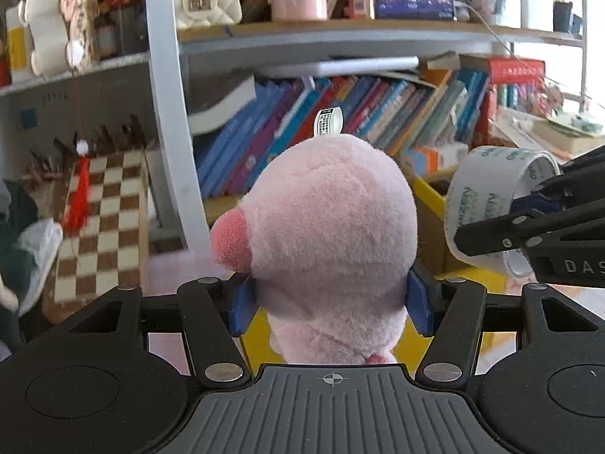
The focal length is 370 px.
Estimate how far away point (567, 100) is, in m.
0.842
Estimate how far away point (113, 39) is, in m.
0.501
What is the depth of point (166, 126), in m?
0.488
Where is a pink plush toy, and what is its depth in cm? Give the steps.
Pixel: (323, 230)
Edges: (212, 249), (416, 249)
Size in the image = 416 - 212 = 204 px
Real size: about 6.9 cm
Depth = focal length * real size / size in the image = 370 * 6.9 / 204 = 12.5 cm
